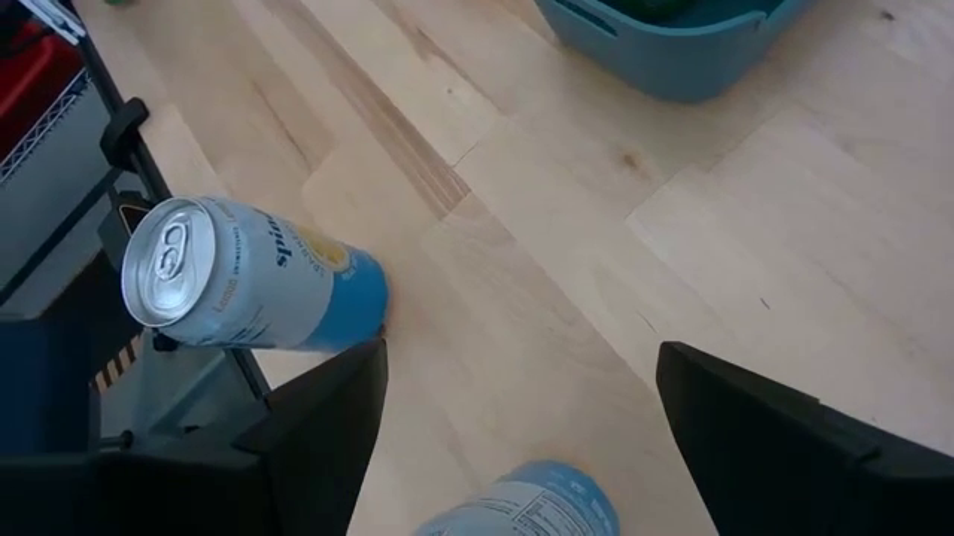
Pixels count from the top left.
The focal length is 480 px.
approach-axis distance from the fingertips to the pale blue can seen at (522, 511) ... 2.2 cm
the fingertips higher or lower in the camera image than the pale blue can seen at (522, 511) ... higher
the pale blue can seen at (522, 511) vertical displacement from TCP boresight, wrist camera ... down: 7.1 cm
